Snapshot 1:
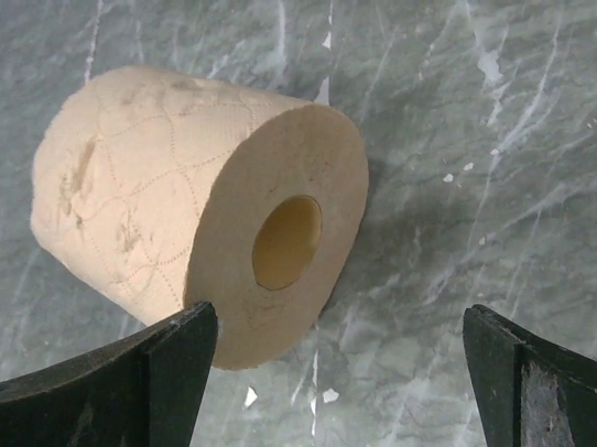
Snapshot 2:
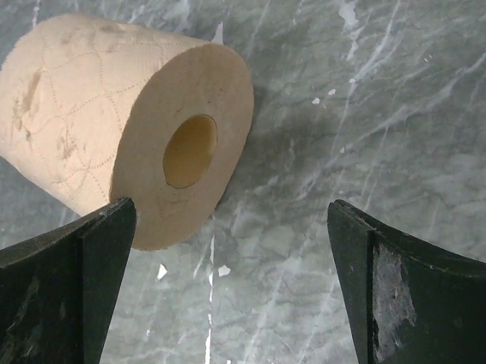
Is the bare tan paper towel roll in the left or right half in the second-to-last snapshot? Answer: Left
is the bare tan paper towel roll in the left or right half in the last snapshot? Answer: Left
